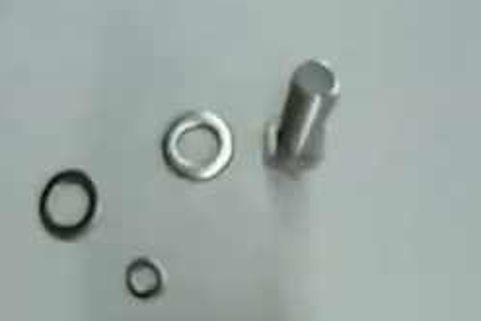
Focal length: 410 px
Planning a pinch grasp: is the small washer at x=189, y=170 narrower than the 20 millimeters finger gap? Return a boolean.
false
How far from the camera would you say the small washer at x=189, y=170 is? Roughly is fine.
Looks like 199 millimeters.
